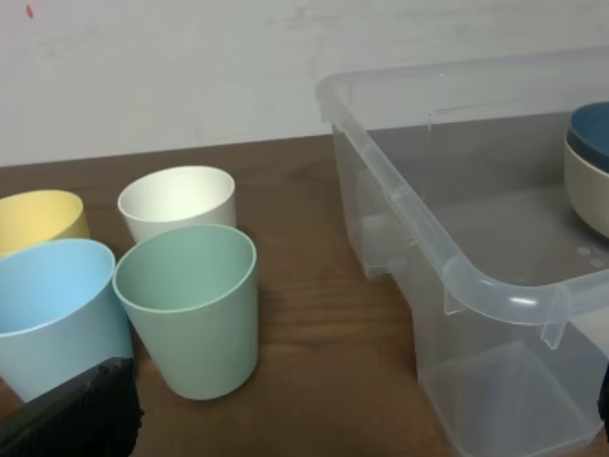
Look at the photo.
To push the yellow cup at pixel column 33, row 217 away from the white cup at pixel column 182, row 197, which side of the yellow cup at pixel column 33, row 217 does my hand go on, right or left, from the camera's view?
right
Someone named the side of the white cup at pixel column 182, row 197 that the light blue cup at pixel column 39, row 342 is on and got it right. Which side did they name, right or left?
left
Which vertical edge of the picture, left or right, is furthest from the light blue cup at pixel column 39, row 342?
right
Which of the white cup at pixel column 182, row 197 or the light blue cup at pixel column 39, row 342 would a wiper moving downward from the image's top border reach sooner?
the white cup
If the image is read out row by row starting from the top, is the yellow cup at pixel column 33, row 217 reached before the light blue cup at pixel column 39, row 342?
yes
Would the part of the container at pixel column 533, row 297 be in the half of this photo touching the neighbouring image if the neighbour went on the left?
no
